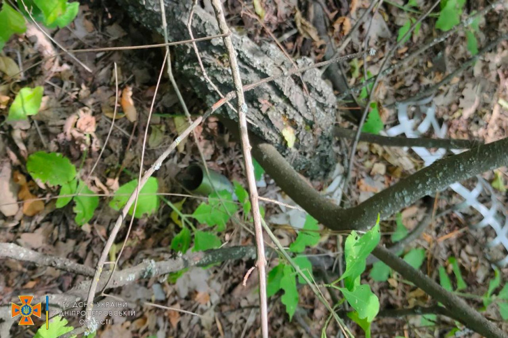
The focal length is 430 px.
(1) Give me the difference in range between the spot at (269, 3) and the dry brown leaf at pixel (27, 196), the first being farther. Use centimetres.
Solution: Roughly 12.7 cm farther from the camera.
(2) Seen from the camera, which is farther off, the cylindrical metal object or the green leaf at pixel (359, 251)?
Solution: I'd go with the cylindrical metal object.
(3) How far is the spot at (497, 88) from where the picture was taken in centimetres?
Solution: 102.0 cm.
(4) Give me the depth of the spot at (185, 286). Use centimetres.
Solution: 78.1 cm from the camera.
(5) How far into the scene is the spot at (376, 179), counting from the camera in centimetres?
Solution: Maybe 93.8 cm.
